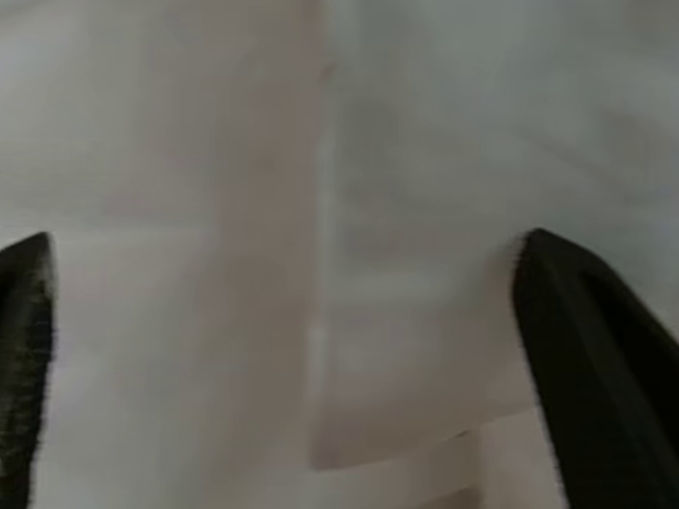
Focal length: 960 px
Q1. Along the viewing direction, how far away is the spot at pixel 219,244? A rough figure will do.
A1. ~18 centimetres

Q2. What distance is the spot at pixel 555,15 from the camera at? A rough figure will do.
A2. ~13 centimetres

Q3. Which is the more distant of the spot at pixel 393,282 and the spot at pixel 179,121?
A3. the spot at pixel 179,121

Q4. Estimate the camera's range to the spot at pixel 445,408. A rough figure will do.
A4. ~16 centimetres

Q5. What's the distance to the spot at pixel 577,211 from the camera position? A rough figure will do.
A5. ~14 centimetres

